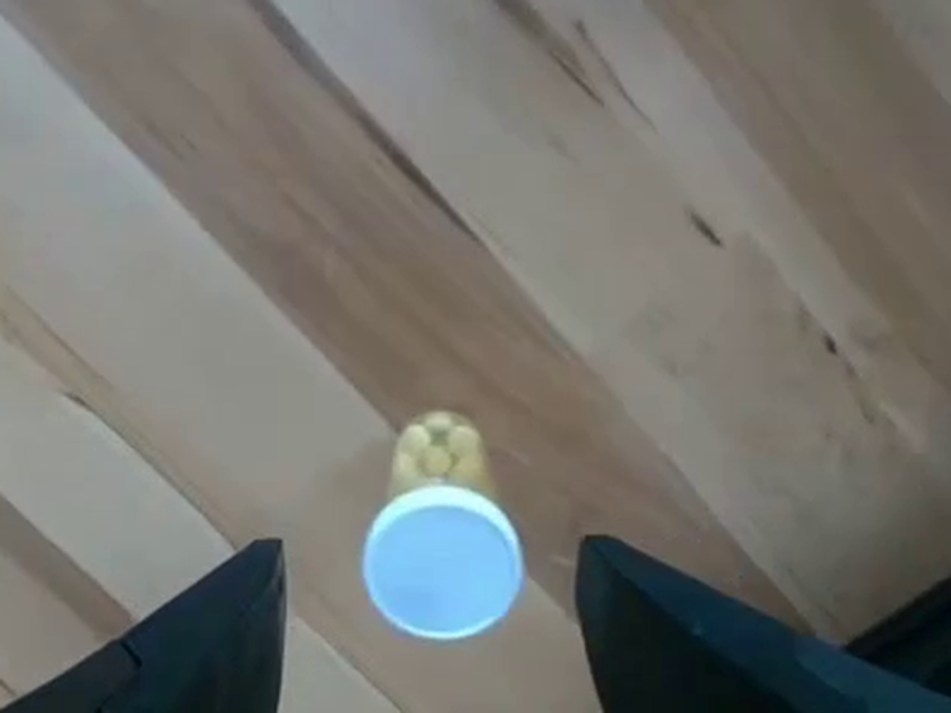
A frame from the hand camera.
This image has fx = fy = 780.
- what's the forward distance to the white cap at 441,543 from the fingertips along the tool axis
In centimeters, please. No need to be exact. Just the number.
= 2
